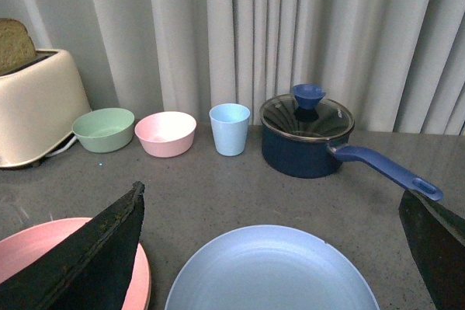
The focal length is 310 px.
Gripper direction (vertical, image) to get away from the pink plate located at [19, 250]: up.
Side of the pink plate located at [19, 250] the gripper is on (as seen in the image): right
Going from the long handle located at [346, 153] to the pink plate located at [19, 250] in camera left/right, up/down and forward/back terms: 434 millimetres to the left, 112 millimetres down and 95 millimetres back.
